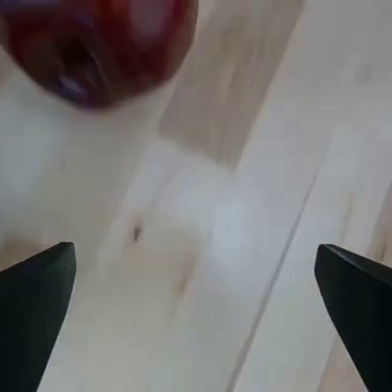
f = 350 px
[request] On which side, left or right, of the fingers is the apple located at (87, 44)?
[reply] left
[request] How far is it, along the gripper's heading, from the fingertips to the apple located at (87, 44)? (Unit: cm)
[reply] 3.1 cm
